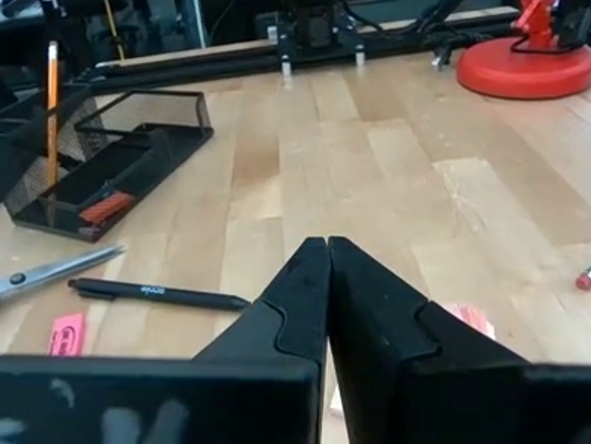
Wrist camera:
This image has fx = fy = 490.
how long is the black organizer at [128, 140] actually, not in the image
Give it in m. Tell me briefly. Roughly 0.222 metres at its longest.
The black organizer at [128, 140] — depth in m? Tell me briefly. 0.481 metres.
